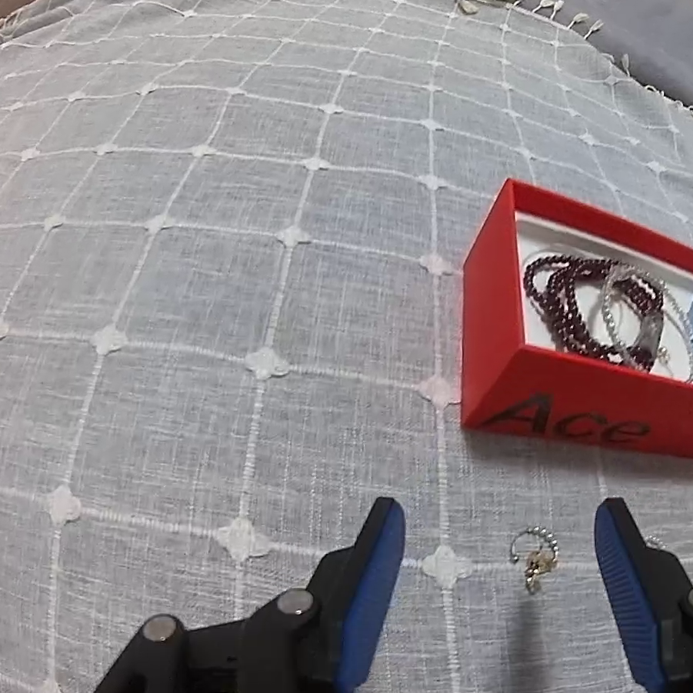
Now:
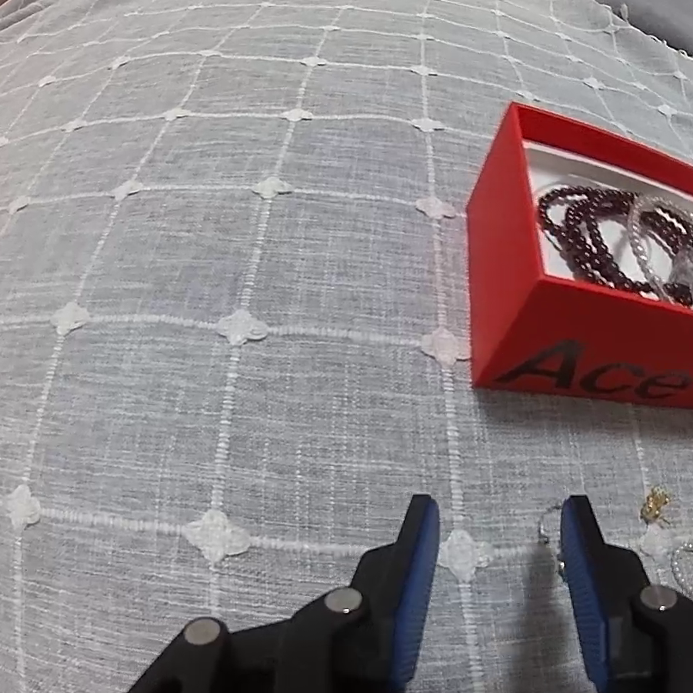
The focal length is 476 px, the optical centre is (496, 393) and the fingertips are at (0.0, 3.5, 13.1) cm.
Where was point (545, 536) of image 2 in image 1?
[515, 556]
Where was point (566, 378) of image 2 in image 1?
[541, 424]
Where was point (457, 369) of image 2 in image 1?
[448, 411]
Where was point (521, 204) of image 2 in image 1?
[509, 275]
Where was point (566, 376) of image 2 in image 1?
[541, 422]
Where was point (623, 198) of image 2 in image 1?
[600, 267]
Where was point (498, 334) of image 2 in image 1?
[485, 386]
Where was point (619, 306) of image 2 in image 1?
[585, 371]
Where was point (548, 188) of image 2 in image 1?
[534, 256]
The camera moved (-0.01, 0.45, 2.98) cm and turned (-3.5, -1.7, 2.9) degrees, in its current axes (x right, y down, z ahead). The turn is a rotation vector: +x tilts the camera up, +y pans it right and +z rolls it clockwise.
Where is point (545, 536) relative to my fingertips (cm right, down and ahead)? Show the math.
Match in image 1: (515, 556)
Lens distortion: too large to triangulate
Depth by eye ≈ 14.5 cm
Right of the camera = (x - centre x) × depth / focal length = (545 - 496) × 14.5 / 476 = 1.5 cm
Down from the camera = (y - centre y) × depth / focal length = (536 - 393) × 14.5 / 476 = 4.4 cm
From the fingertips = (right, down, depth) - fingertips = (1.5, 4.4, 14.5) - (0.0, 3.5, 13.1) = (1.5, 0.9, 1.4) cm
Would closing now pinch that exact spot? maybe
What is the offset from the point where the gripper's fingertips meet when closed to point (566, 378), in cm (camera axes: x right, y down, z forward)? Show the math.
Match in image 1: (541, 424)
Lens distortion: small
Without the rotation = (541, 424) rotated by (3.5, 1.7, -2.9) degrees = (556, 392)
Shift in y = 392 - 378 = 14 px
Pixels from centre = 392 - 393 = -1 px
Depth = (focal length × move down - pixels from centre × move ahead) / shift = (476 × 0.45 - (-1) × 2.98) / 14 = (214.2 - (-2.98)) / 14 = 217.18 / 14 = 15.5 cm
Right of the camera = (x - centre x) × depth / focal length = (566 - 496) × 15.5 / 476 = 2.3 cm
Down from the camera = (y - centre y) × depth / focal length = (378 - 393) × 15.5 / 476 = -0.5 cm
From the fingertips = (right, down, depth) - fingertips = (2.3, -0.5, 15.5) - (0.0, 3.5, 13.1) = (2.3, -4.0, 2.4) cm
Would closing now pinch that exact spot? no
